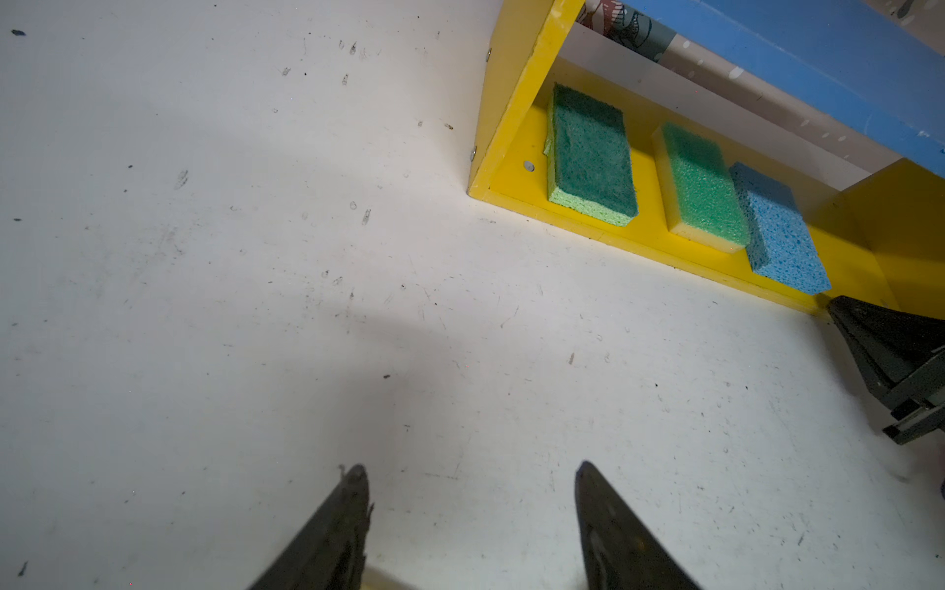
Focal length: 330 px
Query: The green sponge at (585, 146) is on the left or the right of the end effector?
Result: right
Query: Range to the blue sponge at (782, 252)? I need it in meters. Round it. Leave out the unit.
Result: 0.30
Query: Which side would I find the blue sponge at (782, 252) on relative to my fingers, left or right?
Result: right
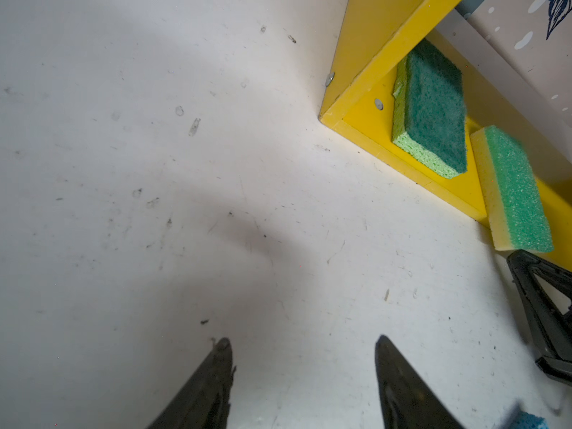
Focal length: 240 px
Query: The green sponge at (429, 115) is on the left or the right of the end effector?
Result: right
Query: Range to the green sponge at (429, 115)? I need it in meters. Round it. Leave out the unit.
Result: 0.19
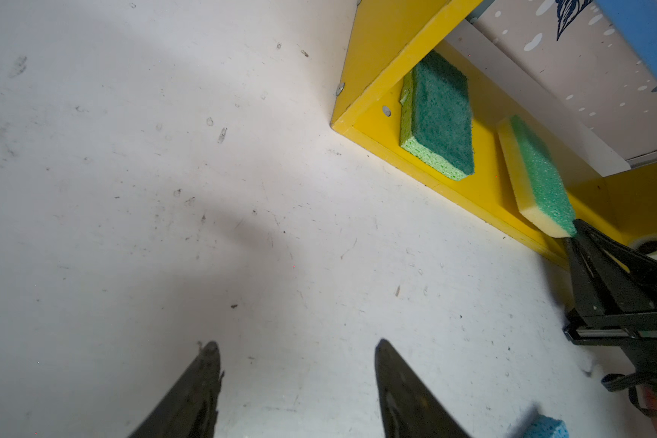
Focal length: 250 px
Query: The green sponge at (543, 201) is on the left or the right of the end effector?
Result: right
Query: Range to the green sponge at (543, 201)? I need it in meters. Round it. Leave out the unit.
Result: 0.24
